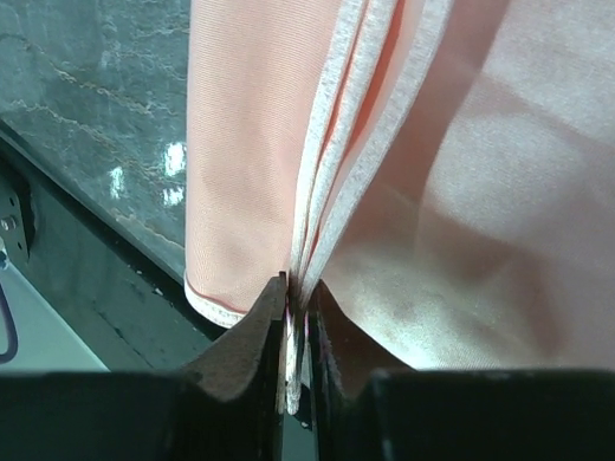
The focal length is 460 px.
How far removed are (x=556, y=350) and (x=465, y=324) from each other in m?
0.024

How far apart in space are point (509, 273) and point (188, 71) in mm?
117

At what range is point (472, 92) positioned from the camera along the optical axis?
0.107 metres

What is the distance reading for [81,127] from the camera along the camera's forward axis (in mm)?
231

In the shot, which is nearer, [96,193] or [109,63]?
[109,63]

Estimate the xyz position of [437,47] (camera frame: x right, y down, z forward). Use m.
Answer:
(0.029, -0.042, 0.104)

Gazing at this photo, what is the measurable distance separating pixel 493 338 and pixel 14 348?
1.128 feet

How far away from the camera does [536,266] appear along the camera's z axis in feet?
0.380

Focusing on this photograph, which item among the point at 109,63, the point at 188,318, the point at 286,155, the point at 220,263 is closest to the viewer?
the point at 286,155

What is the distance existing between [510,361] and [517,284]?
0.025 metres

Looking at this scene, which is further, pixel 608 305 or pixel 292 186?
pixel 292 186

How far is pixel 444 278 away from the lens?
134 millimetres

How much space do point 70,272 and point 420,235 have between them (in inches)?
10.27

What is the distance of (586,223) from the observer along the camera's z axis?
0.344 feet

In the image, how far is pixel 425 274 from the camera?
0.137 metres

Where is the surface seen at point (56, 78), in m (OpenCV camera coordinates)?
(-0.126, -0.076, 0.228)

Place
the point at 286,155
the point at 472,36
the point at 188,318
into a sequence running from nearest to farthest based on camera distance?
the point at 472,36 → the point at 286,155 → the point at 188,318

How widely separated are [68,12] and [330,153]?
0.155 m

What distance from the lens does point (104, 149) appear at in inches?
8.85

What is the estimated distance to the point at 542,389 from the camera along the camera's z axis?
1.34 inches

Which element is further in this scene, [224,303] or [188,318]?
[188,318]

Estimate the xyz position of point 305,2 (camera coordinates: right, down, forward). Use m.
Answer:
(0.000, -0.060, 0.121)

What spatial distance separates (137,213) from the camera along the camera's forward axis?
0.228 meters
